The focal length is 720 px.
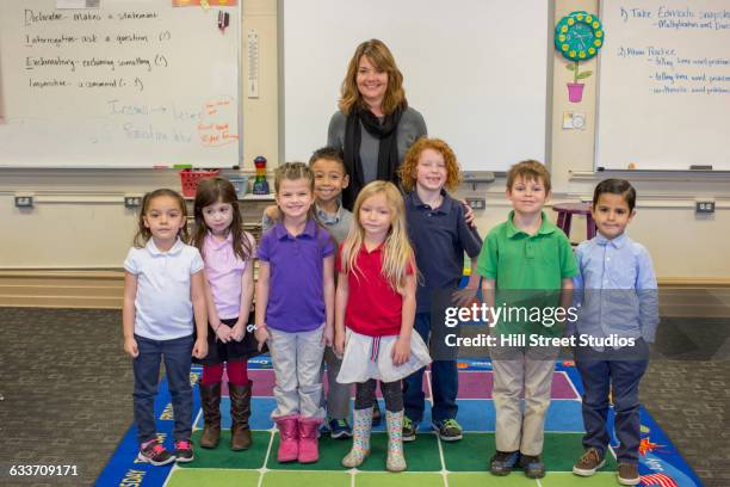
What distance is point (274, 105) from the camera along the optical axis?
4.34 metres

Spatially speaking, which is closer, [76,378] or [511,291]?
[511,291]

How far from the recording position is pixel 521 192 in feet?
7.63

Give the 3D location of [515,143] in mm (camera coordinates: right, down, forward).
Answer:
(895, -591, 4293)

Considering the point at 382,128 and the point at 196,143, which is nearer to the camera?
the point at 382,128

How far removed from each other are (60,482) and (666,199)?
3.60 metres

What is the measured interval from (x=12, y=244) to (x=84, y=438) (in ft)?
7.56

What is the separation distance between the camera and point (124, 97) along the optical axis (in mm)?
4340

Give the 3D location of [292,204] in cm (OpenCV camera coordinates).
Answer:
(-24, -13, 240)

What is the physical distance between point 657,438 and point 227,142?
2.87m

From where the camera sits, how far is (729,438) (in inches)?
107

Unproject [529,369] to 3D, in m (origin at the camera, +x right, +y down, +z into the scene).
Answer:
(0.54, 0.41, 2.37)

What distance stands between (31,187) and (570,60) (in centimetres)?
336

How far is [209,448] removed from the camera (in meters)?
2.60

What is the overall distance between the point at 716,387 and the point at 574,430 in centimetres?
91

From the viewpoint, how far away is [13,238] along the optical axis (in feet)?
14.9

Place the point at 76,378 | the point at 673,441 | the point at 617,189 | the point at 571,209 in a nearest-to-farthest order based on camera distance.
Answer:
1. the point at 617,189
2. the point at 673,441
3. the point at 76,378
4. the point at 571,209

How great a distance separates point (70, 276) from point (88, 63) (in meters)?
1.31

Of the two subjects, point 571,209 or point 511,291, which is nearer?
point 511,291

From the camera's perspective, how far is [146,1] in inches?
167

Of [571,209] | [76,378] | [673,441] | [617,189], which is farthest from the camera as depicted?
[571,209]

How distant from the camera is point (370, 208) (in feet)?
7.70

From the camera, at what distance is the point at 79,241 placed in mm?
4531
